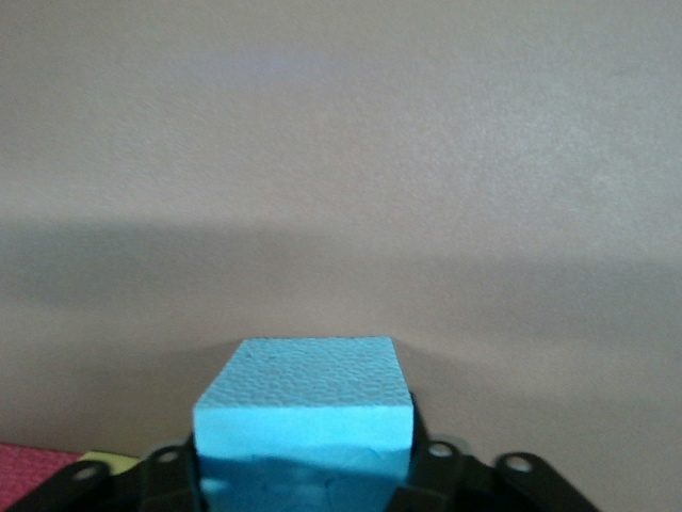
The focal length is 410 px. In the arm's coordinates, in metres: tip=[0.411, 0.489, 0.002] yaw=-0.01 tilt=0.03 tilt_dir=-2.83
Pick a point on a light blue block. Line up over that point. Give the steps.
Light blue block: at (304, 420)
Spot straight below the gripper: (316, 407)
Error right in the picture ≈ 0.002 m
Error up in the picture ≈ 0.023 m (measured in the arm's xy plane; from this camera angle, the point appears below the landing spot)
Picture right, in the arm's axes = (cos(yaw), sin(yaw)) = (cos(-0.01), sin(-0.01)) = (1.000, -0.010)
Picture up, in the arm's axes = (-sin(yaw), cos(yaw)) = (0.010, 1.000)
Move = error right · picture right + error up · picture up = 0.002 · (1.000, -0.010) + 0.023 · (0.010, 1.000) = (0.002, 0.023) m
Goal = tip + move = (0.411, 0.489) + (0.002, 0.023) = (0.413, 0.512) m
Length of the move = √(0.002² + 0.023²) = 0.023 m
Lined up before the move (within 0.02 m)? 0.023 ≥ 0.02, so no
